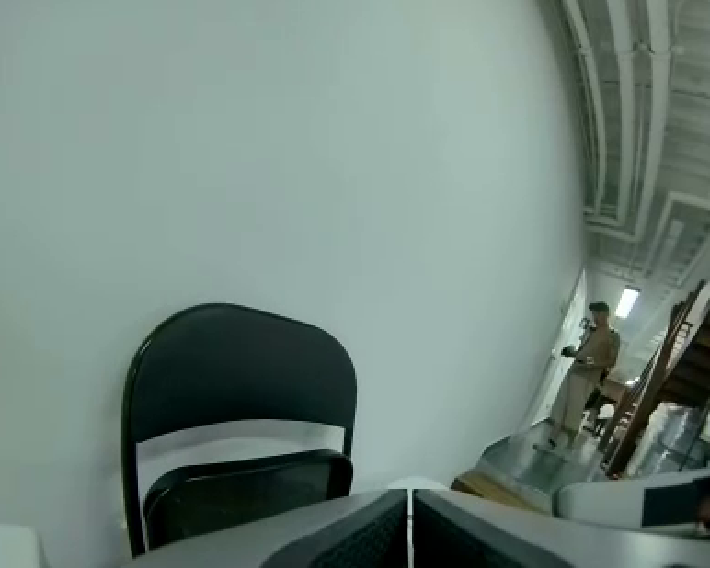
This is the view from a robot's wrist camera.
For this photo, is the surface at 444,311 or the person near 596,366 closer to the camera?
The surface at 444,311.

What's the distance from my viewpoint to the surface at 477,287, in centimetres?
97.4 centimetres.

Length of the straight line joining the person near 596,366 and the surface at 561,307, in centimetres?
93.0 centimetres.

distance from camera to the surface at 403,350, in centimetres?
76.9 centimetres.

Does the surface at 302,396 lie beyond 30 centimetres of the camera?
Yes.

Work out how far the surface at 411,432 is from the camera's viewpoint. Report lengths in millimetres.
897 millimetres.

